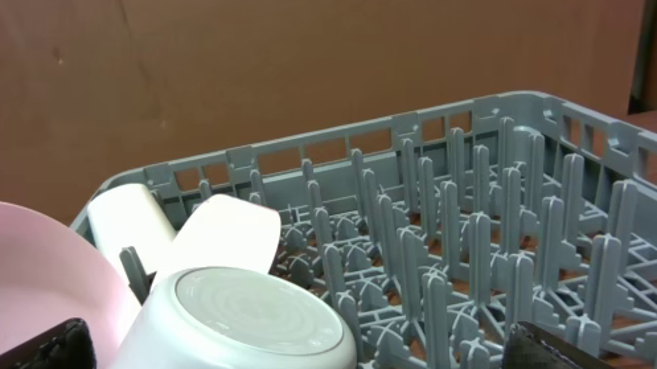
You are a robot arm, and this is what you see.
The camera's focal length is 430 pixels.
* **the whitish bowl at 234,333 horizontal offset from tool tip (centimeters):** left: 2.5
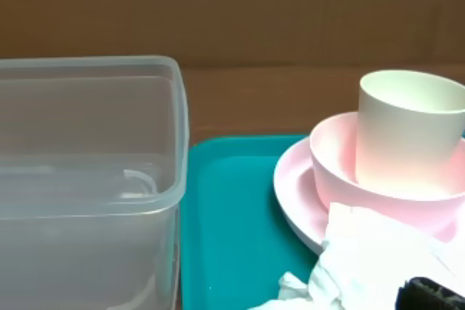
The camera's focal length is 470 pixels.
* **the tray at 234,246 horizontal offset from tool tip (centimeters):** right: 4.1
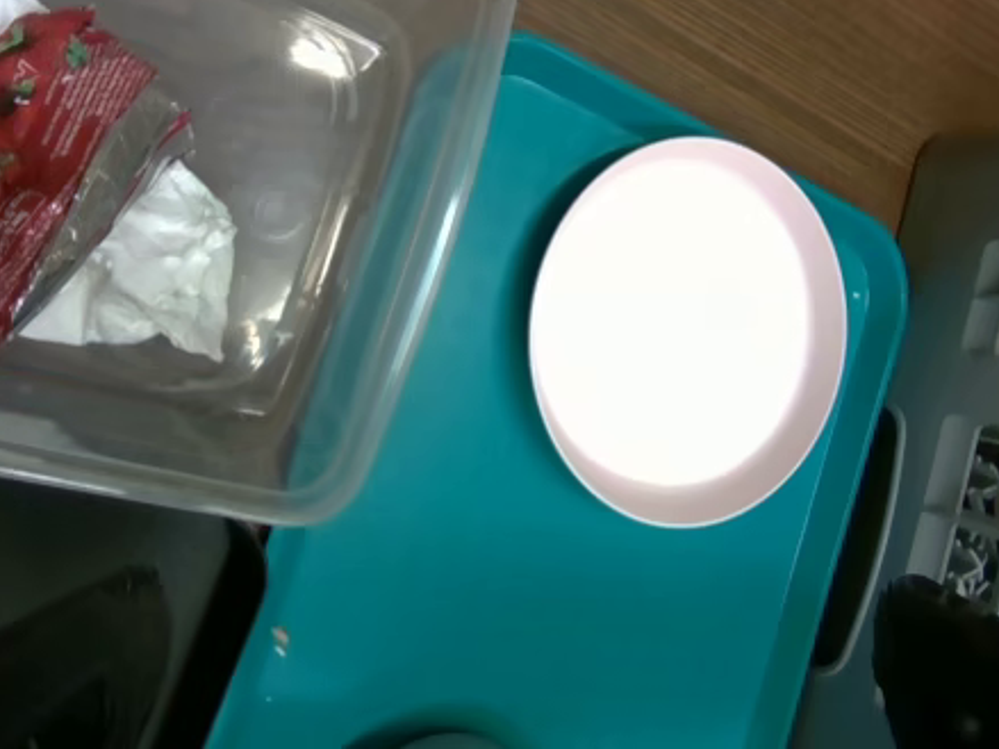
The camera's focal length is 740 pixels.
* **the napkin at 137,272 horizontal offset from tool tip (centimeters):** left: 12.7
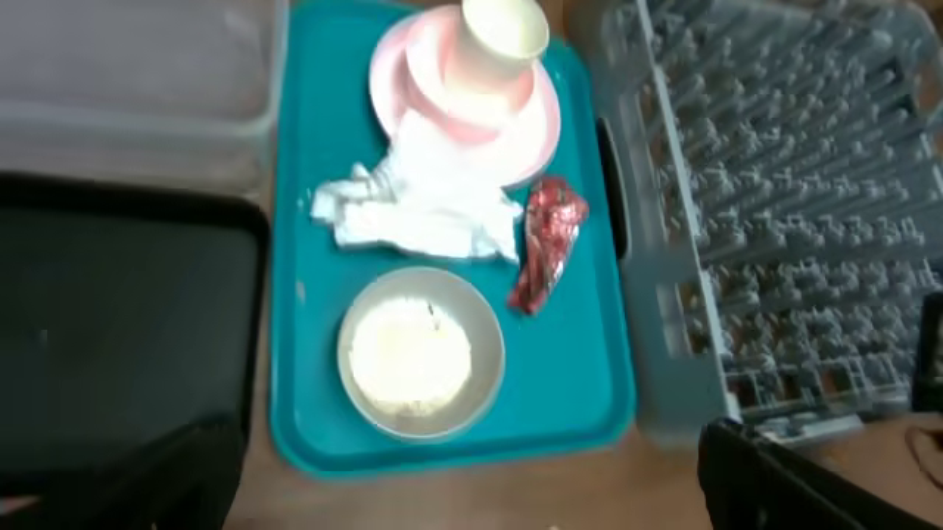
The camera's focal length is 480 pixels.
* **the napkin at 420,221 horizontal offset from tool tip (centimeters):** left: 4.3
